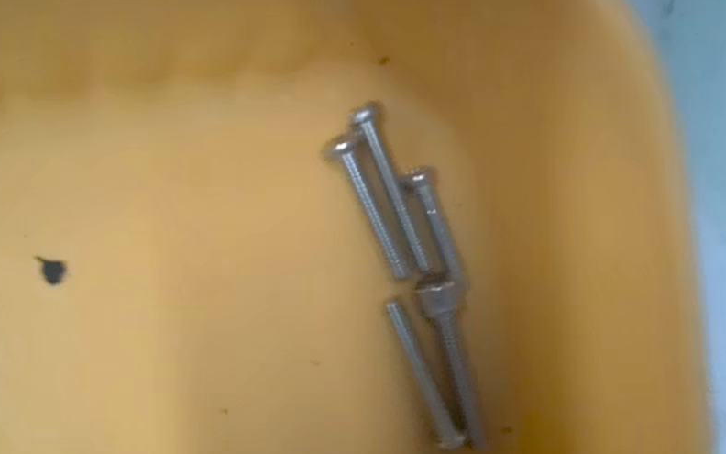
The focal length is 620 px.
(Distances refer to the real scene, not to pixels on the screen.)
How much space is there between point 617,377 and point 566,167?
0.05m

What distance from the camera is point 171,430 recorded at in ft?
0.47

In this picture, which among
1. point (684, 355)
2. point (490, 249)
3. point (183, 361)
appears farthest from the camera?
point (490, 249)

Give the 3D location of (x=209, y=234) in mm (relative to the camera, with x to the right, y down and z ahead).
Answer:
(-36, 3, 149)

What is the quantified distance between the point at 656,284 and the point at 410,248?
0.06m

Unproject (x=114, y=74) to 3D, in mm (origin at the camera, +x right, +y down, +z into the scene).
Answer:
(-51, -28, 135)

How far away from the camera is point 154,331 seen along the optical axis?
143mm

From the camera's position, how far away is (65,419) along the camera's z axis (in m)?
0.14

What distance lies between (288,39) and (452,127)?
0.05 metres

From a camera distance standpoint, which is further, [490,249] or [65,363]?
[490,249]

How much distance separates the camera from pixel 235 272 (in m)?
0.15

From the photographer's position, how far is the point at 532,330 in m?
0.16

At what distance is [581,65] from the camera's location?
129mm

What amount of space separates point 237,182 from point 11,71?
4.9 cm

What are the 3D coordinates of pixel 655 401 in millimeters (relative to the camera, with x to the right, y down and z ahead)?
(64, 36, 129)

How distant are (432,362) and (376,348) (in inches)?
0.68

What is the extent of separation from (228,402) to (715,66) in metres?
0.20

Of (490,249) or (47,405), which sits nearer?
(47,405)

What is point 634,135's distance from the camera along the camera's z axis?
127 mm

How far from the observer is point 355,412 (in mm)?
161

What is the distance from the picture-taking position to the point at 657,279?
0.13 m

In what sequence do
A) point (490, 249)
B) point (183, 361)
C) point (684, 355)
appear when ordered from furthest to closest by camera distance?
point (490, 249) > point (183, 361) > point (684, 355)
